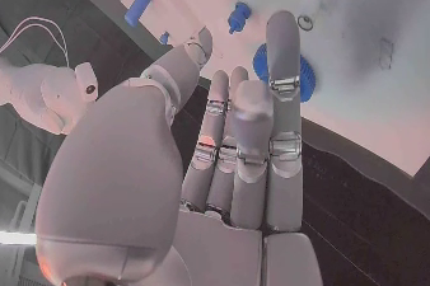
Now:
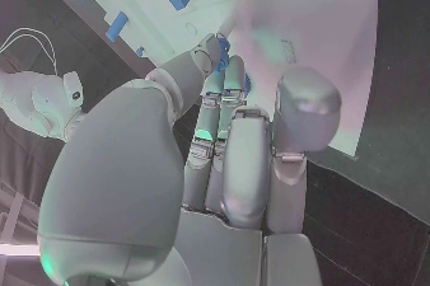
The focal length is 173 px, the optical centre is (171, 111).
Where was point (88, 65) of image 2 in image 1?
[103, 55]
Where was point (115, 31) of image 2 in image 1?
[135, 14]
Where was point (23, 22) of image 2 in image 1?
[33, 12]
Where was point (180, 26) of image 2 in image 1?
[228, 3]
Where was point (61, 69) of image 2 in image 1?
[73, 60]
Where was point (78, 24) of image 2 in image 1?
[91, 12]
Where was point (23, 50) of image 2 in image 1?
[35, 40]
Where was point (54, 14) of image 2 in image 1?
[66, 2]
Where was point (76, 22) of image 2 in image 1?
[90, 9]
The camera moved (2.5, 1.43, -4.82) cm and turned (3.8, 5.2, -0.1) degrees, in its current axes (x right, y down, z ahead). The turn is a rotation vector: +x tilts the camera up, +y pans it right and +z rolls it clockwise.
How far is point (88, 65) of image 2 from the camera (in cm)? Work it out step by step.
Match in image 1: (103, 55)
Lens distortion: too large to triangulate
Estimated depth ≈ 112.9 cm
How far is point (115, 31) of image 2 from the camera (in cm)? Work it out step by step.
Match in image 1: (135, 14)
Lens distortion: too large to triangulate
Estimated depth ≈ 23.5 cm
